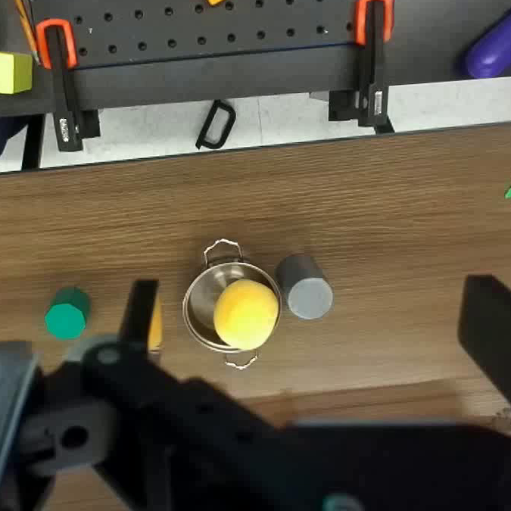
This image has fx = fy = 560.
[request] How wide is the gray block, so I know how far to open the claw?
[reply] about 1.8 inches
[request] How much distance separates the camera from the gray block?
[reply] about 21.2 inches
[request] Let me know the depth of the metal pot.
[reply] about 23.3 inches
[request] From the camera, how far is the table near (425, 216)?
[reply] about 23.0 inches
